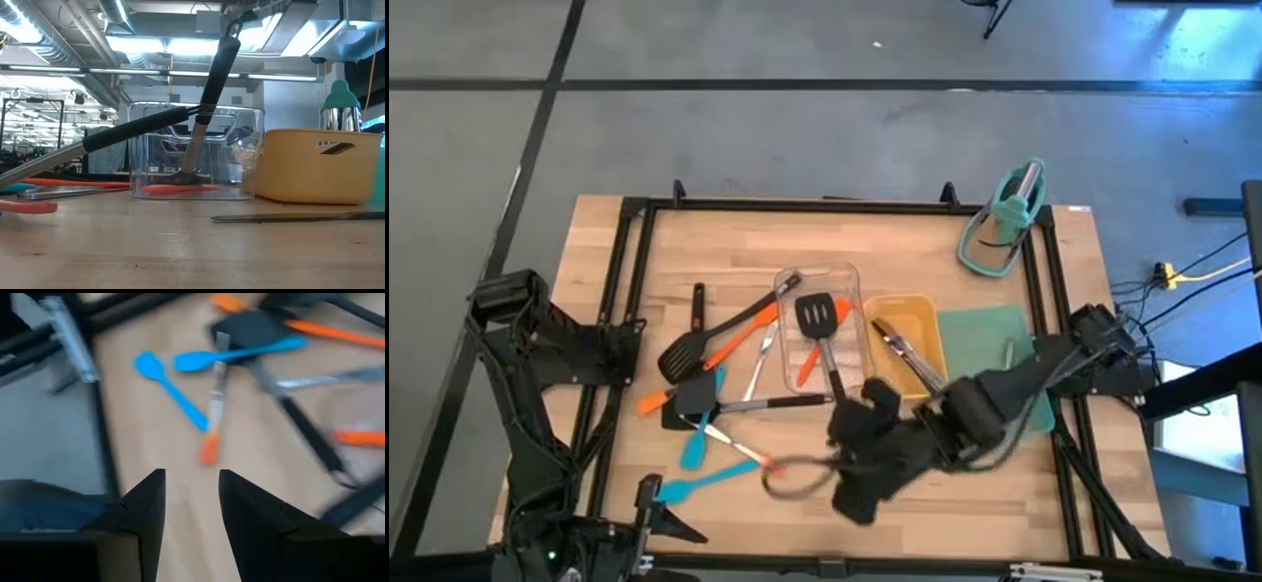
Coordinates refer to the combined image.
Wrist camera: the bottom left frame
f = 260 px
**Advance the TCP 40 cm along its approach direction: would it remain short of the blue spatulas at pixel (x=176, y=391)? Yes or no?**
No.

